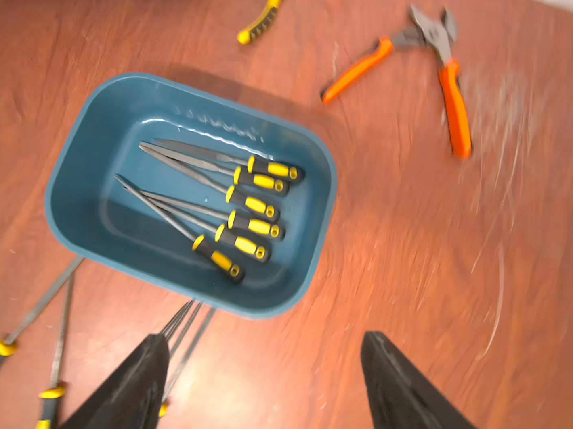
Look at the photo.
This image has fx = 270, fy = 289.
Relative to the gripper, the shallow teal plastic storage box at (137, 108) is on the left.
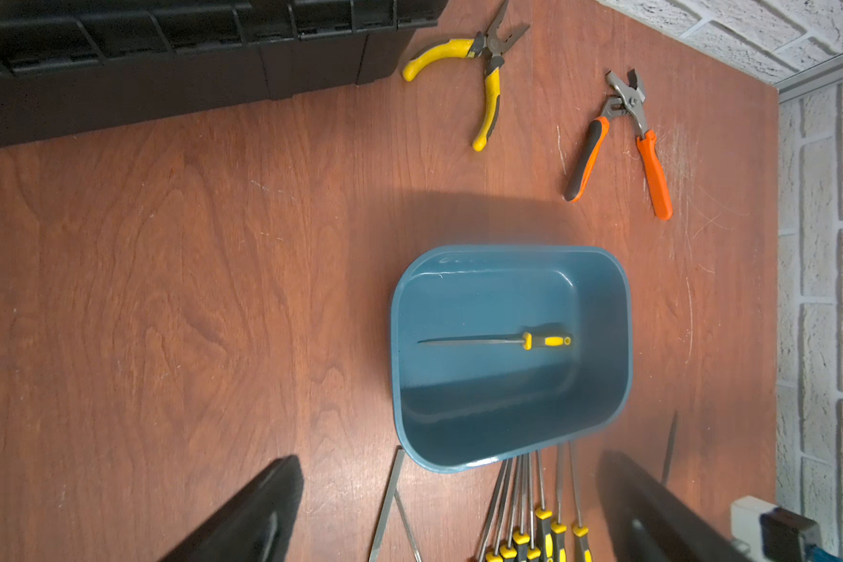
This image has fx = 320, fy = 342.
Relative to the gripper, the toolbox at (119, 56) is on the left.
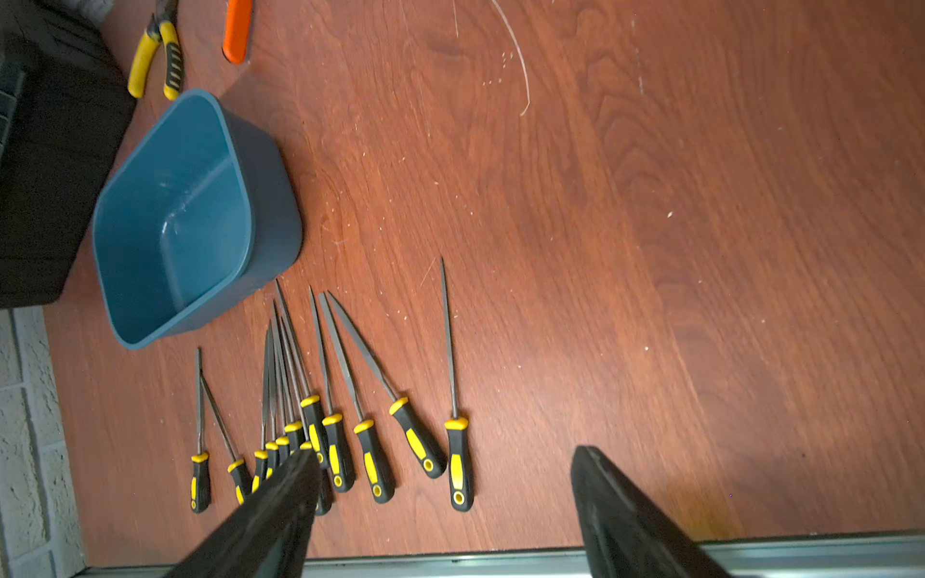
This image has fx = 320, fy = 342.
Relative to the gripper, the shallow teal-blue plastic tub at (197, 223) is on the left.
